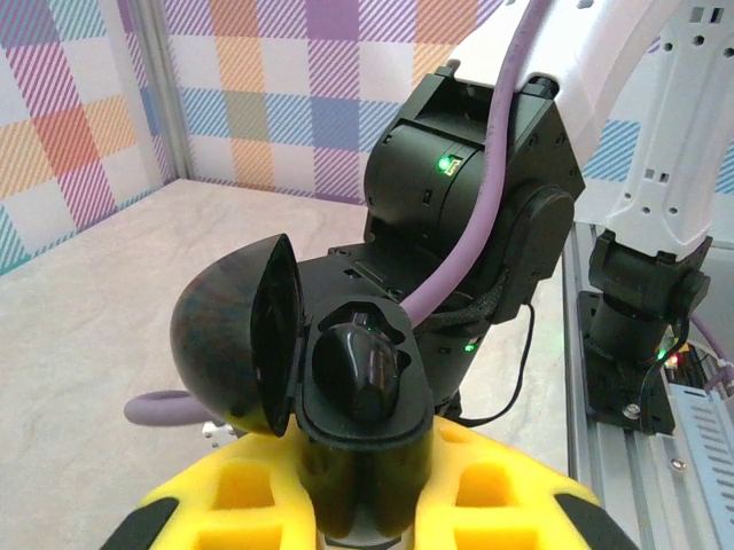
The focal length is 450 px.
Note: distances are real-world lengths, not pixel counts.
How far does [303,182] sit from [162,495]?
32.81 inches

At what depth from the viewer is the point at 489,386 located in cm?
43.2

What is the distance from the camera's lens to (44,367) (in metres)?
0.452

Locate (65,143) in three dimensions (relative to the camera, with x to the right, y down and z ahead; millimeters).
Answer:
(-456, -205, 689)

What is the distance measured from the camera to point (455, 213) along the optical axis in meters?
0.167

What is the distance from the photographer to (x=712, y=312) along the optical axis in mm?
531

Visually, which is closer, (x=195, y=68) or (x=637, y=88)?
(x=637, y=88)

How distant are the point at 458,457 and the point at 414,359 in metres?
0.017

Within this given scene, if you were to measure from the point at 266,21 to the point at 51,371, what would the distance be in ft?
1.984

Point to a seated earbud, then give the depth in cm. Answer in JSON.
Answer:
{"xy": [358, 369], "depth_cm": 6.3}

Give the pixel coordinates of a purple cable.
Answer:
[482, 218]

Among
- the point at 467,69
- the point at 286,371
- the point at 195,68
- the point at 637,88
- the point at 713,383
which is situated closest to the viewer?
the point at 286,371

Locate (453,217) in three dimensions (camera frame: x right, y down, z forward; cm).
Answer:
(3.5, -2.2, 16.8)

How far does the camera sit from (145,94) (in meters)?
0.819

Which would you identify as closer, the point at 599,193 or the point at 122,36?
the point at 599,193

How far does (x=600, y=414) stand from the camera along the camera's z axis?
39.3cm

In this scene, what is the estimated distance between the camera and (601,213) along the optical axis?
2.325ft

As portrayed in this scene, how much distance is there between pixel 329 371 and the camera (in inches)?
2.68

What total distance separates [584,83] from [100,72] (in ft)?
2.615

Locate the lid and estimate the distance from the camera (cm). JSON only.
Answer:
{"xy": [229, 344], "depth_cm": 6.0}

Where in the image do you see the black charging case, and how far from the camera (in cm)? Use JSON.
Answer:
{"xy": [344, 430], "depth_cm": 6.2}
